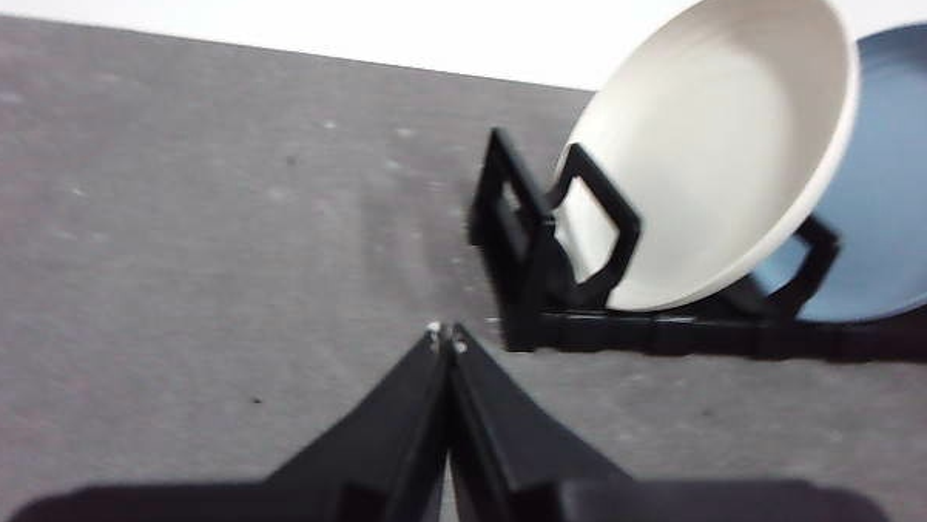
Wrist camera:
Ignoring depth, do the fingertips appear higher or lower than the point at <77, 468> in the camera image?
The fingertips are higher in the camera image.
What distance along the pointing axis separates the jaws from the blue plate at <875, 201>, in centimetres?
The blue plate at <875, 201> is 28.5 centimetres ahead.
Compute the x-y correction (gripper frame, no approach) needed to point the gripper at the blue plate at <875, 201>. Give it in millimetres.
It's 258 millimetres to the right and 74 millimetres down in the gripper's frame.
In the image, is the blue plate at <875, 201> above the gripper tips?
Yes.
